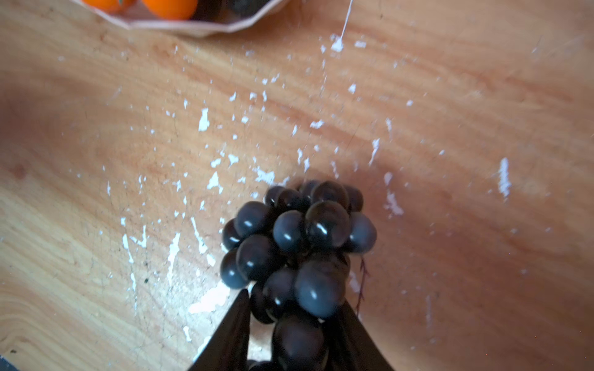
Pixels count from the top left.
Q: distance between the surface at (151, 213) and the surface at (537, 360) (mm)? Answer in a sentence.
Taking depth into account, the surface at (151, 213) and the surface at (537, 360) are 308 mm apart.
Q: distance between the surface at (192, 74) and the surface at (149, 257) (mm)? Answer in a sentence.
Taking depth into account, the surface at (192, 74) and the surface at (149, 257) are 160 mm apart.
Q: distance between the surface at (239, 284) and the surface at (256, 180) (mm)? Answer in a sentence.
Taking depth into account, the surface at (239, 284) and the surface at (256, 180) are 93 mm apart.
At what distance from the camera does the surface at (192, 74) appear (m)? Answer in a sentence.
The z-distance from the camera to the surface at (192, 74) is 0.201 m.
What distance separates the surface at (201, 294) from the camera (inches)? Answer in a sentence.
The z-distance from the camera to the surface at (201, 294) is 6.5 in.
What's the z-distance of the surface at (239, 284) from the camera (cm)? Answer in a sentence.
The surface at (239, 284) lies at roughly 9.8 cm from the camera.
